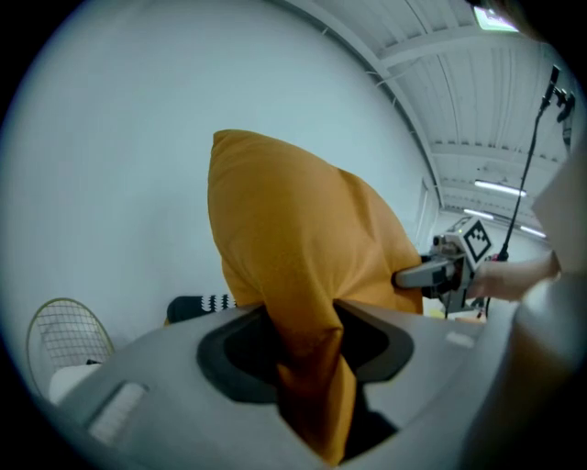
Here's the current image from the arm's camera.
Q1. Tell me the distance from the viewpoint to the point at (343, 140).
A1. 0.977 m

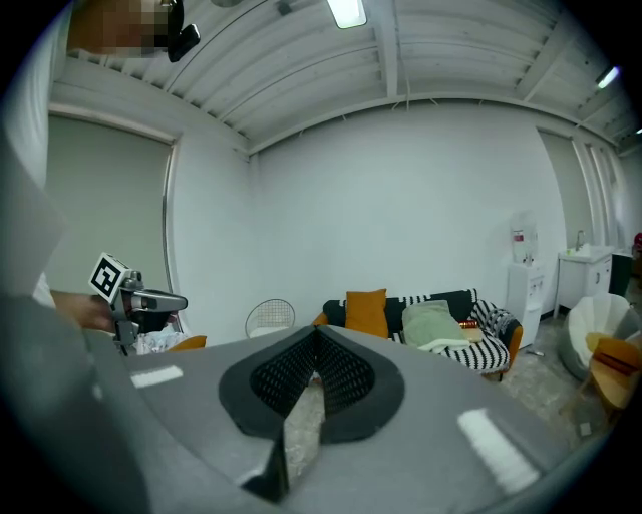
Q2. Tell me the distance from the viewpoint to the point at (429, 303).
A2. 1.425 m

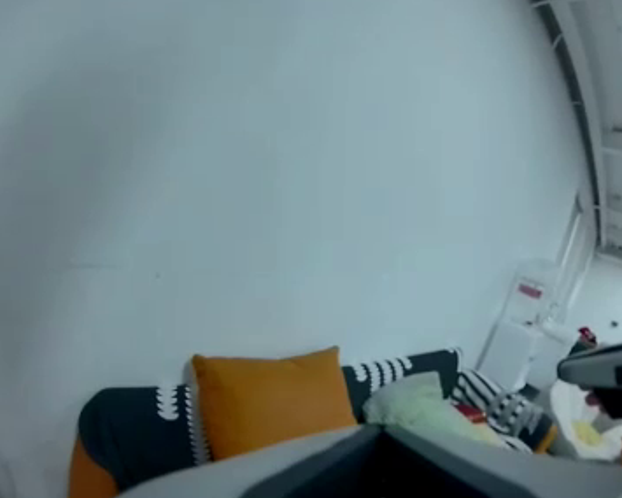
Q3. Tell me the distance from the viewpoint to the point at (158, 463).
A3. 0.603 m

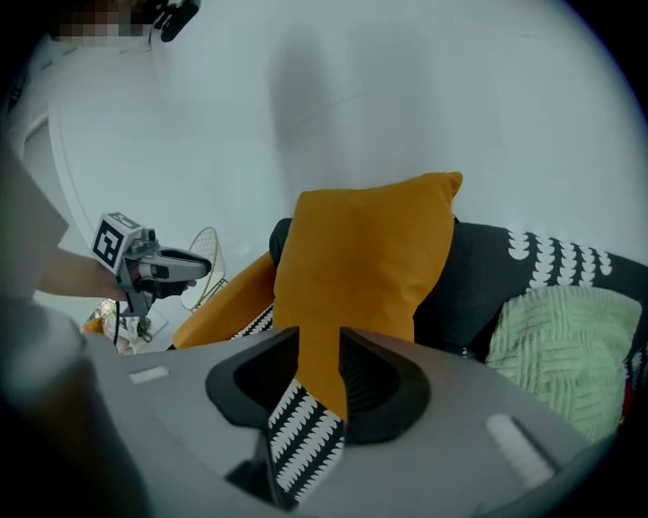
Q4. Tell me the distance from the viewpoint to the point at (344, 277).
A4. 0.272 m

